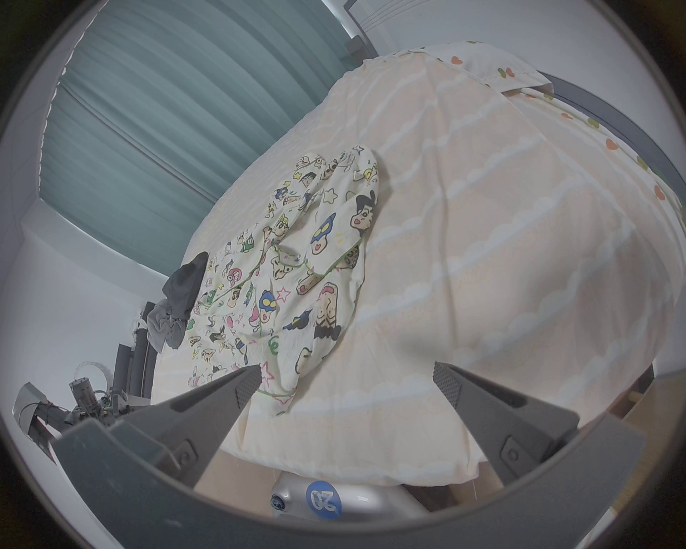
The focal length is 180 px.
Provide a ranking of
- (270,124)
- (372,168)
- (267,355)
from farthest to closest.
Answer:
(270,124)
(372,168)
(267,355)

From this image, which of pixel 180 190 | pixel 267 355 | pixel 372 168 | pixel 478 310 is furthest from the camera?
pixel 180 190

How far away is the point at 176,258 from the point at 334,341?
2.769 metres

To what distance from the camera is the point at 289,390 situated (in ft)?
0.587

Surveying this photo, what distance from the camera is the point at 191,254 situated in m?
1.003

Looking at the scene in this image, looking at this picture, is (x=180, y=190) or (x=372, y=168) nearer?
(x=372, y=168)

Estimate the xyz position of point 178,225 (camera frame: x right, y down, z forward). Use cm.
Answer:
(-180.5, -53.7, 158.3)

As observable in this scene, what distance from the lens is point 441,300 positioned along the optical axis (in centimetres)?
14.9

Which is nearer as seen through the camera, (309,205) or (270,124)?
(309,205)

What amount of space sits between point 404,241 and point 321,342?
0.457ft

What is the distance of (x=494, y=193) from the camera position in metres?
0.147

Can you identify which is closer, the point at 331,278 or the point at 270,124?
the point at 331,278

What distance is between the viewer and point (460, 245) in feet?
0.510

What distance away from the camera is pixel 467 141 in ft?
0.566

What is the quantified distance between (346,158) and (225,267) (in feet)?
1.276

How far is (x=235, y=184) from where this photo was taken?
42.04 inches

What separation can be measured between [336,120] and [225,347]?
610 millimetres

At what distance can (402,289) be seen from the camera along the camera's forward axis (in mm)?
174

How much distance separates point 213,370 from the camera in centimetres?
30.3

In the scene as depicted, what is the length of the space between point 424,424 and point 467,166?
263 millimetres

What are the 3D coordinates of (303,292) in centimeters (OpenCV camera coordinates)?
(-5.1, 2.3, 23.8)

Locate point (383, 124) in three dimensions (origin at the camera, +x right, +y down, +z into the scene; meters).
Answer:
(0.071, -0.259, 0.262)

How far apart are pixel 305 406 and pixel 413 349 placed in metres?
0.131
